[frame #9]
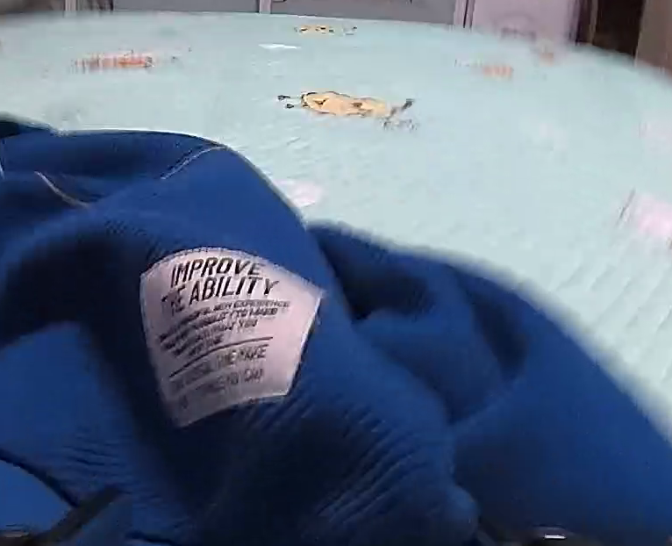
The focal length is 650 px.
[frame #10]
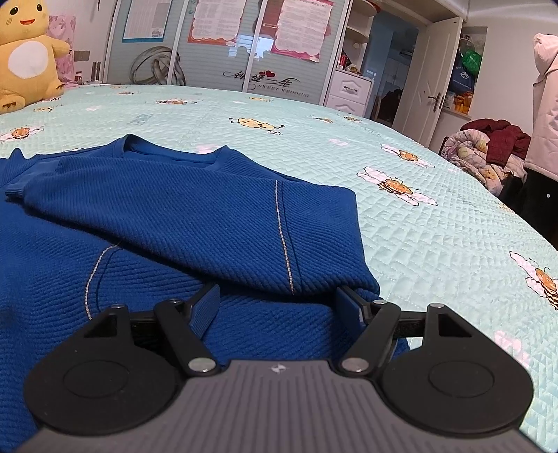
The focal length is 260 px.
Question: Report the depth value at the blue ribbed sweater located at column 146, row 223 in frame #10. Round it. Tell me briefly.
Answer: About 17 centimetres.

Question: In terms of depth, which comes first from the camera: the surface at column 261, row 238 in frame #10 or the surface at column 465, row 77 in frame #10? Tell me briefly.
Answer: The surface at column 261, row 238 in frame #10 is in front.

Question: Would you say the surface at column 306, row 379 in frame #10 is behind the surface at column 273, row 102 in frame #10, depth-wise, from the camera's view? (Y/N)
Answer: N

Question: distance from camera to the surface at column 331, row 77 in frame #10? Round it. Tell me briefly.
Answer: Approximately 198 centimetres.

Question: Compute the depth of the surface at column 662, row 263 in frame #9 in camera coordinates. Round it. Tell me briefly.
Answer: The camera is 41 centimetres from the surface at column 662, row 263 in frame #9.

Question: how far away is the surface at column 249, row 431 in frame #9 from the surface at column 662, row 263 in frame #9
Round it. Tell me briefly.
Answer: Around 37 centimetres.

